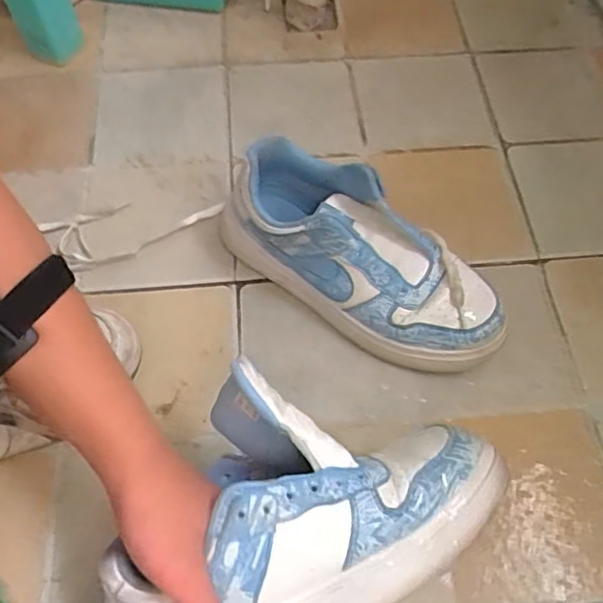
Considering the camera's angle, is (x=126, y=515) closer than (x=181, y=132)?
Yes

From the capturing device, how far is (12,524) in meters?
0.458

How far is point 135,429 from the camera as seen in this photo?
0.341 meters

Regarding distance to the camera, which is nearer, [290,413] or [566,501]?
[290,413]

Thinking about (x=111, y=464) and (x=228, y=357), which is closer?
(x=111, y=464)

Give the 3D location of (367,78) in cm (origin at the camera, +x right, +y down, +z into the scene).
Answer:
(8.0, -27.4, 71.7)

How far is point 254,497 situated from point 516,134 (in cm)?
57.8

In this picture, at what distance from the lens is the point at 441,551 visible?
354 mm

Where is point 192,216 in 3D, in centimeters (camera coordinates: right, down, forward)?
(-11.1, -8.6, 59.6)

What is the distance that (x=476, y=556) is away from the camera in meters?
0.451

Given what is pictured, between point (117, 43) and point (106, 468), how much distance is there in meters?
0.590

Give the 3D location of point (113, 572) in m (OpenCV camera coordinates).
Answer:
(-0.110, 0.158, 0.341)

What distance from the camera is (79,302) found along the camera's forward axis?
343 millimetres

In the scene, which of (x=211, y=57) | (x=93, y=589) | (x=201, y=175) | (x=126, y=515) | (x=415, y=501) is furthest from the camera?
(x=211, y=57)

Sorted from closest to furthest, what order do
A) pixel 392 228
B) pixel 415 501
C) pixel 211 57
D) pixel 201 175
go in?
pixel 415 501 → pixel 392 228 → pixel 201 175 → pixel 211 57

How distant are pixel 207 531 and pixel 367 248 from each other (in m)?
0.260

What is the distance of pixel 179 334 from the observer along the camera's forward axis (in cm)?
54.3

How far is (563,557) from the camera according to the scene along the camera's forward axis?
1.498 feet

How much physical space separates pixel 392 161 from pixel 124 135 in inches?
11.95

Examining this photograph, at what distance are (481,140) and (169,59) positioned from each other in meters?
0.393

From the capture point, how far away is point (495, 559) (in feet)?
1.480

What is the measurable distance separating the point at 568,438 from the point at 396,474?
0.710ft

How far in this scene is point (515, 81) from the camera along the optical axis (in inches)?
30.13
